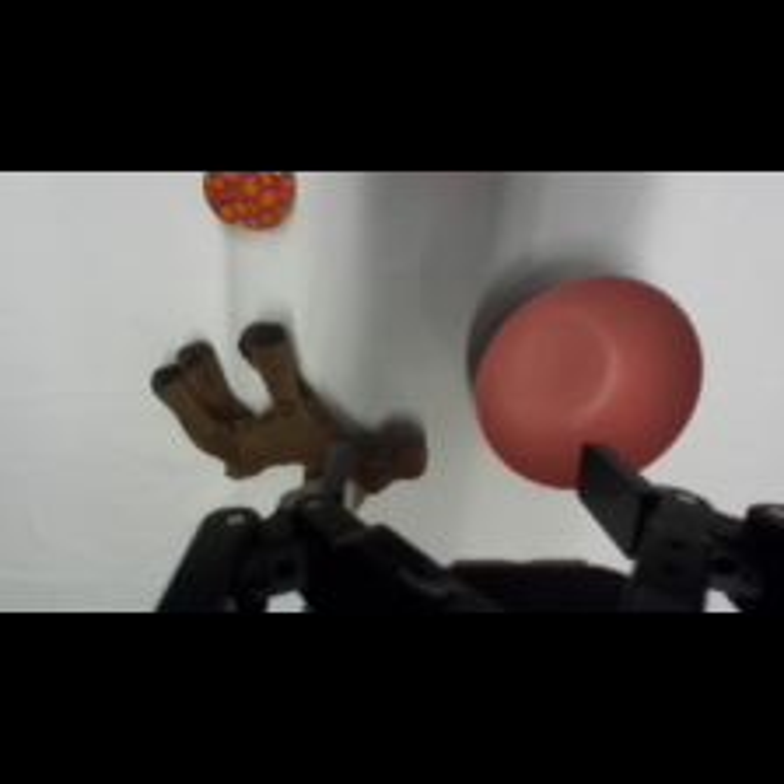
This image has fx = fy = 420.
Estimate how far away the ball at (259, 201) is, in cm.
31.5
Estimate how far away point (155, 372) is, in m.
0.362
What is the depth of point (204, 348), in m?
0.373
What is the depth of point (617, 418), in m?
0.376
